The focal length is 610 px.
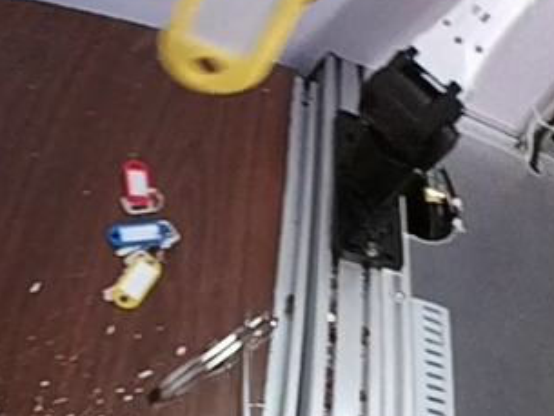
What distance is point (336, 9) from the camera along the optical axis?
692 millimetres

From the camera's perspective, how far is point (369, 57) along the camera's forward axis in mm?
736

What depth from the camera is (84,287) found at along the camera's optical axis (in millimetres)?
430

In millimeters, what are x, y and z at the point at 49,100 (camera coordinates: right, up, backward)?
(-209, 105, -542)

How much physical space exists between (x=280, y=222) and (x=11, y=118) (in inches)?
10.21

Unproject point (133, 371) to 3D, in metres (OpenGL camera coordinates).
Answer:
(-0.099, -0.112, -0.402)

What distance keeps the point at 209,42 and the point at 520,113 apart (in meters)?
0.75

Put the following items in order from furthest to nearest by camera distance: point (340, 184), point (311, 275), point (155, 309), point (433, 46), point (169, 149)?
point (340, 184) → point (169, 149) → point (311, 275) → point (433, 46) → point (155, 309)

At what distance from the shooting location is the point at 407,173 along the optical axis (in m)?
0.55

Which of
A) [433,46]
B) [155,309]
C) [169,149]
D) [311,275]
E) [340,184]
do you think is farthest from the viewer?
[340,184]

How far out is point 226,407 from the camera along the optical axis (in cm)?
40.8

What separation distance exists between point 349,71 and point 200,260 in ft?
1.18

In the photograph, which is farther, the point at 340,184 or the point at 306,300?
the point at 340,184

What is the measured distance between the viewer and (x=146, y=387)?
398 millimetres

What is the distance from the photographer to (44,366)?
1.251 feet

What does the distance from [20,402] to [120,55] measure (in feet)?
1.27

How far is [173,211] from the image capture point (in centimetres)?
50.5

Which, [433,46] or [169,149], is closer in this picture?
[433,46]

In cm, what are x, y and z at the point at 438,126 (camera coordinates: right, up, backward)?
(13.1, 6.8, -48.4)

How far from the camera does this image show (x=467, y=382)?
1.625ft

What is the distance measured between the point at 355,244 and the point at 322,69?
10.51 inches

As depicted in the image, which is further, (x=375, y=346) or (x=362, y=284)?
(x=362, y=284)

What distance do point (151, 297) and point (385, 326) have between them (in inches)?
7.77
